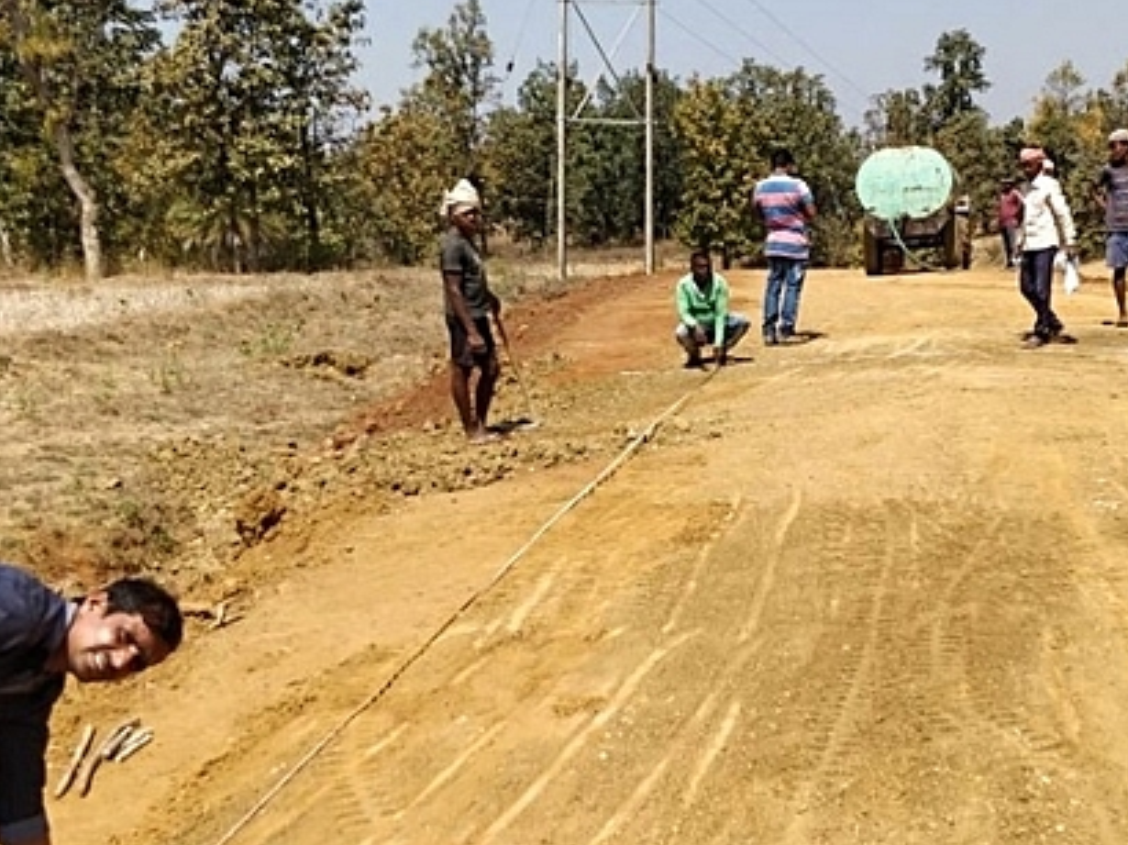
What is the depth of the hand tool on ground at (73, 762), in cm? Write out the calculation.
Opposite edges: (93, 725), (58, 799)
True span ≈ 29.3 cm
Apparent span = √((93 - 58)² + (799 - 725)²) = 82 px
Focal length ≈ 1370 px
Depth = focal length × true span / apparent span = 1370 × 29.3 / 82 = 489.5 cm
